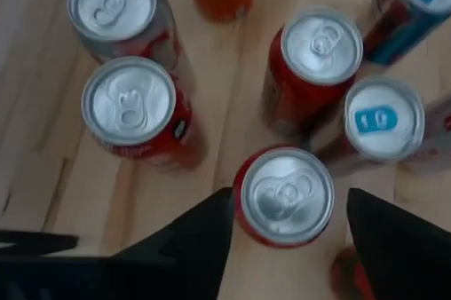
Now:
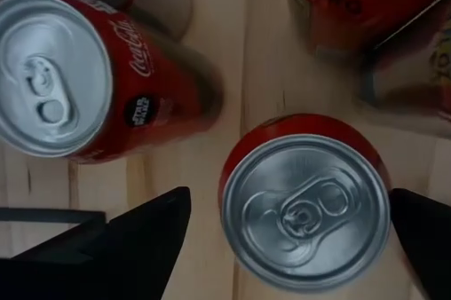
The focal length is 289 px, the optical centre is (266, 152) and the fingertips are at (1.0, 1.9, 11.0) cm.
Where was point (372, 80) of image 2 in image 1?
[309, 145]
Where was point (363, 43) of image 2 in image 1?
[305, 121]
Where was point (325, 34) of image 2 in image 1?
[285, 111]
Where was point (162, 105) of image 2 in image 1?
[188, 131]
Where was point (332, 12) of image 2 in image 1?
[291, 97]
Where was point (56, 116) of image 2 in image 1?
[131, 121]
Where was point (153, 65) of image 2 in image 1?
[190, 106]
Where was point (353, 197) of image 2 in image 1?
[314, 185]
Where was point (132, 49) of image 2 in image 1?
[183, 94]
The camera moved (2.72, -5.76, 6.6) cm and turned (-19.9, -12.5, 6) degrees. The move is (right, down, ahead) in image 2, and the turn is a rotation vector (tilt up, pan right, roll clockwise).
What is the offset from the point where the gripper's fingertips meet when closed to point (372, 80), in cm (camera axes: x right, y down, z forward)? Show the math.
Match in image 1: (309, 145)
Lens distortion: small
With the camera's turn undone = (309, 145) rotated by (19.9, 12.5, -6) degrees = (377, 26)
Disparity in y = 26 - 80 = -54 px
Pixels from centre = 26 - 152 = -126 px
Depth = (focal length × move down - pixels from centre × move ahead) / disparity = (289 × (-5.76) - (-126) × 6.6) / (-54) = (-1664.64 - (-831.6)) / (-54) = -833.04 / (-54) = 15.4 cm
Right of the camera = (x - centre x) × depth / focal length = (372 - 266) × 15.4 / 289 = 5.6 cm
Down from the camera = (y - centre y) × depth / focal length = (80 - 152) × 15.4 / 289 = -3.8 cm
From the fingertips = (right, down, depth) - fingertips = (5.6, -3.8, 15.4) - (1.0, 1.9, 11.0) = (4.6, -5.7, 4.4) cm
Between the fingers? no
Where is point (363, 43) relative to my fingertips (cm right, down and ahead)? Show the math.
Match in image 1: (305, 121)
Lens distortion: small
With the camera's turn undone = (305, 121) rotated by (19.9, 12.5, -6) degrees = (371, -3)
Disparity in y = -3 - 43 = -46 px
Pixels from centre = -3 - 152 = -155 px
Depth = (focal length × move down - pixels from centre × move ahead) / disparity = (289 × (-5.76) - (-155) × 6.6) / (-46) = (-1664.64 - (-1023)) / (-46) = -641.64 / (-46) = 13.9 cm
Right of the camera = (x - centre x) × depth / focal length = (363 - 266) × 13.9 / 289 = 4.7 cm
Down from the camera = (y - centre y) × depth / focal length = (43 - 152) × 13.9 / 289 = -5.2 cm
From the fingertips = (right, down, depth) - fingertips = (4.7, -5.2, 13.9) - (1.0, 1.9, 11.0) = (3.7, -7.1, 2.9) cm
Between the fingers? no
